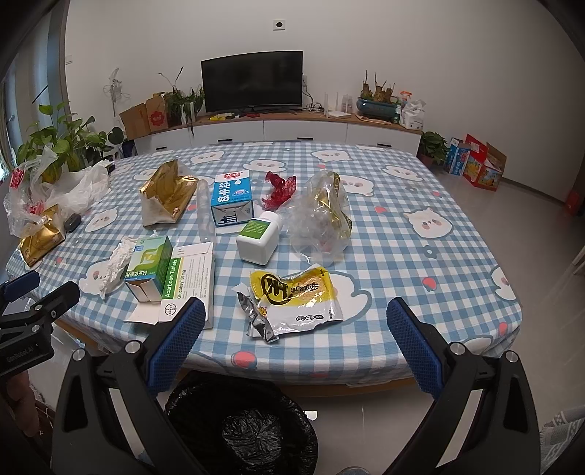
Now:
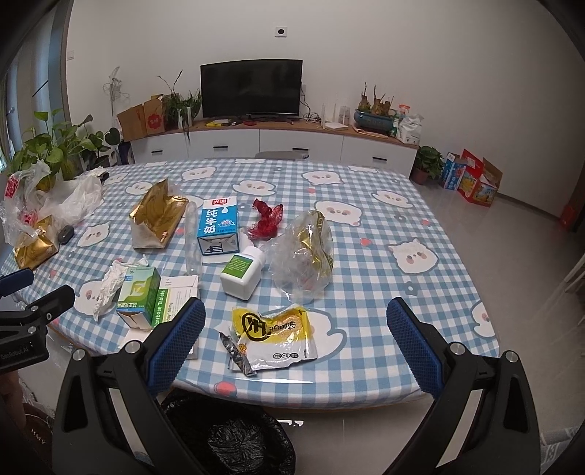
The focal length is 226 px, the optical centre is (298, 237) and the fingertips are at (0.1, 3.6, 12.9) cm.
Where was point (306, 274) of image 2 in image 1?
[326, 235]
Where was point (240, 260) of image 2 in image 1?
[257, 223]
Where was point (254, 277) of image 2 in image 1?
[272, 241]
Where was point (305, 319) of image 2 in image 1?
[328, 279]
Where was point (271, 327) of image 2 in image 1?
[292, 288]
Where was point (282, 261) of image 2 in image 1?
[300, 221]
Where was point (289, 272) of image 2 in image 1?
[308, 233]
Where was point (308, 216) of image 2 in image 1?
[325, 176]
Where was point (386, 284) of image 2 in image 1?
[405, 247]
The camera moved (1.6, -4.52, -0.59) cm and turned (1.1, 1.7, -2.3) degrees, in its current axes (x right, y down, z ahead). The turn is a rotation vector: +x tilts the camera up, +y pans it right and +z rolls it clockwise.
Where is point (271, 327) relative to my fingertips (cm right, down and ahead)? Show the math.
In image 1: (292, 288)
Lens distortion: too large to triangulate
Depth ≈ 25.3 cm
Right of the camera ≈ -3.2 cm
Down from the camera ≈ 10.7 cm
Offset = (right, down, depth) - fingertips = (-3.2, 10.7, 25.3) - (0.1, 3.6, 12.9) = (-3.3, 7.1, 12.4) cm
If I closed now, would that point be between the fingertips? no
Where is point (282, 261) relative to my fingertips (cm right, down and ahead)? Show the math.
In image 1: (300, 221)
Lens distortion: small
Corrected for the turn = (300, 221) rotated by (-1.1, -1.7, 2.3) degrees = (294, 225)
Disparity in y = 225 - 261 = -36 px
Pixels from centre = 225 - 237 = -12 px
Depth = (focal length * move down - pixels from centre * move ahead) / disparity = (226 * (-4.52) - (-12) * (-0.59)) / (-36) = (-1021.52 - 7.08) / (-36) = -1028.6 / (-36) = 28.6 cm
Right of the camera = (x - centre x) * depth / focal length = (282 - 298) * 28.6 / 226 = -2.0 cm
Down from the camera = (y - centre y) * depth / focal length = (261 - 237) * 28.6 / 226 = 3.0 cm
Offset = (right, down, depth) - fingertips = (-2.0, 3.0, 28.6) - (0.1, 3.6, 12.9) = (-2.1, -0.6, 15.7) cm
If I closed now, would that point be between the fingertips? no
